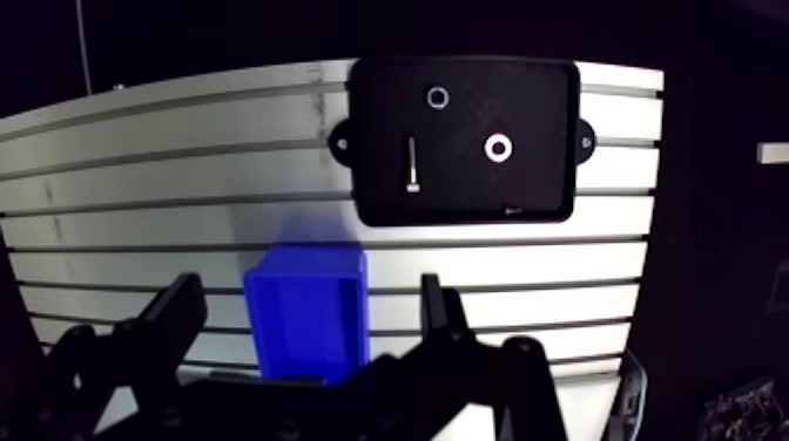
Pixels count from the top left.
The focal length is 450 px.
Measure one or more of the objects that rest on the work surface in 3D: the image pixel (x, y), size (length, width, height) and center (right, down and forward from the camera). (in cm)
- black tray: [433, 140], [20.4, 14.8, 1.6], [6.4, -6.9, 38.9] cm

